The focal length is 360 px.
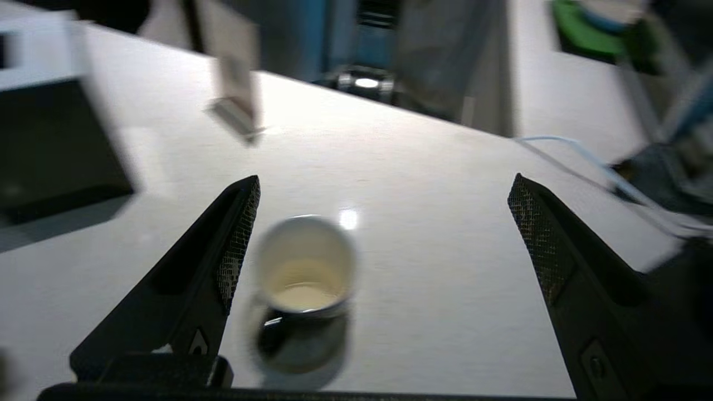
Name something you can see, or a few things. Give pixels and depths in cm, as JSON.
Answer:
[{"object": "black tissue box", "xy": [50, 145], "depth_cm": 34.2}, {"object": "cup", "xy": [306, 267], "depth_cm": 33.5}]

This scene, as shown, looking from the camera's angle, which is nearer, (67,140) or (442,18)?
(67,140)

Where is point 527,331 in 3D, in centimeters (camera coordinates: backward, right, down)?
(-38.6, 18.4, 13.8)

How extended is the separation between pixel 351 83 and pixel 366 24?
23.2 centimetres

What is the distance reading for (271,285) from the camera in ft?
1.069

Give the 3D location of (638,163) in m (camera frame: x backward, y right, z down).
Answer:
(-0.540, 0.427, -0.063)

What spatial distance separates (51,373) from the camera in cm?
30.8

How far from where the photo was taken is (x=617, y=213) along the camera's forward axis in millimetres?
515

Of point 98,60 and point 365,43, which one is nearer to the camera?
point 98,60

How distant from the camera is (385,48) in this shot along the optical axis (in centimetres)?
139.8

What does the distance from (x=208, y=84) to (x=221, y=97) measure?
0.175 feet

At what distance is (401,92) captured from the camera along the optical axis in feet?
5.589

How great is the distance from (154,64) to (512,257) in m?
0.638

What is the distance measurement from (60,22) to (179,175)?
19.4 cm

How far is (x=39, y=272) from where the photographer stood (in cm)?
36.1

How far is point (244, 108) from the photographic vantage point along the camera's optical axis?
20.66 inches

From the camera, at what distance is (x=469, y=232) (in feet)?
1.509

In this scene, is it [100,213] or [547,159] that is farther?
[547,159]
